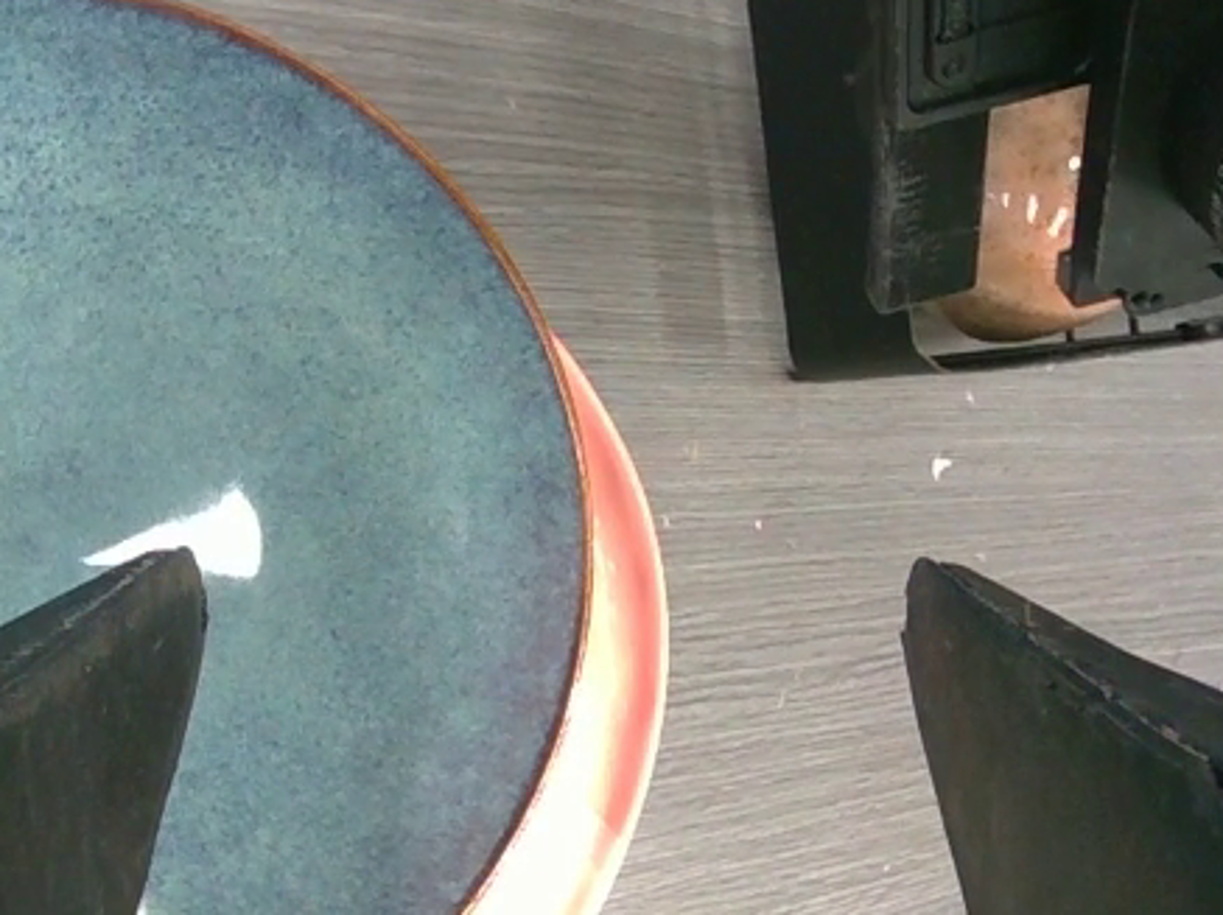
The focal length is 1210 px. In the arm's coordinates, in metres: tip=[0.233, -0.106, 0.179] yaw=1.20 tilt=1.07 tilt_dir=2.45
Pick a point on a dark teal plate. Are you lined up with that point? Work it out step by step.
Dark teal plate: at (1, 314)
Spot straight below the gripper: (278, 576)
Gap right in the picture ≈ -0.053 m
Gap up in the picture ≈ 0.049 m
Picture right, in the arm's axes = (cos(yaw), sin(yaw)) = (cos(1.20), sin(1.20)) = (0.362, 0.932)
Picture up, in the arm's axes = (-sin(yaw), cos(yaw)) = (-0.932, 0.362)
Move = gap right × picture right + gap up × picture up = -0.053 × (0.362, 0.932) + 0.049 × (-0.932, 0.362) = (-0.065, -0.032) m
New position = tip + move = (0.233, -0.106) + (-0.065, -0.032) = (0.168, -0.138) m
Length of the move = √((-0.065)² + (-0.032)²) = 0.072 m
Lined up (within 0.02 m)? 0.072 ≥ 0.02, so no
